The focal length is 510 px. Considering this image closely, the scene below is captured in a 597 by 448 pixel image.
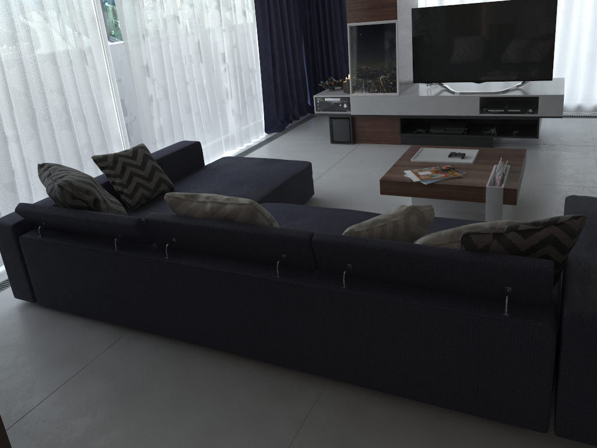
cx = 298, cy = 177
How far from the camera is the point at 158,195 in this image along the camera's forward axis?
332 centimetres

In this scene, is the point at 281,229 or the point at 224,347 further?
the point at 224,347

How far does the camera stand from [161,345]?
2.39 metres

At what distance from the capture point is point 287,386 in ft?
6.73

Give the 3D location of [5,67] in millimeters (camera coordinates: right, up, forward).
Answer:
(-1865, 704, 3278)

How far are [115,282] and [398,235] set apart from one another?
1.34 metres

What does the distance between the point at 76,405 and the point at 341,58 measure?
213 inches

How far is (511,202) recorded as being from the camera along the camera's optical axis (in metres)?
2.92

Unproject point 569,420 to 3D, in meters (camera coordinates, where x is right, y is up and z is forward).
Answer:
(0.86, -0.77, 1.63)

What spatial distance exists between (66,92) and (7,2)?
67 cm

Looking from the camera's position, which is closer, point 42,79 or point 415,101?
point 42,79

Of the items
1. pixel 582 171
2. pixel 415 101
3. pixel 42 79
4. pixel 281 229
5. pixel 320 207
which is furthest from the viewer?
pixel 415 101

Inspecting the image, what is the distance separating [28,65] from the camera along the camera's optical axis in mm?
3395

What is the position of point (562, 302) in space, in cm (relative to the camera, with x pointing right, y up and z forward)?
(88, -41, 172)

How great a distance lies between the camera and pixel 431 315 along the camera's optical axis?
5.66ft

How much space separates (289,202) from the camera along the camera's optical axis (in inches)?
141

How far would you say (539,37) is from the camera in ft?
14.6

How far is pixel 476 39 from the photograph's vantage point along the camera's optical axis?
4.68 m

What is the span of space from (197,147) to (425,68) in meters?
2.37

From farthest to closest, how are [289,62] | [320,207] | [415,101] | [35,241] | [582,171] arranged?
1. [289,62]
2. [415,101]
3. [582,171]
4. [320,207]
5. [35,241]

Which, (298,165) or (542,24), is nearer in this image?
(298,165)

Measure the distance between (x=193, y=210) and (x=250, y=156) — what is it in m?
3.09

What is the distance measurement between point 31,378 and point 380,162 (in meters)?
3.26
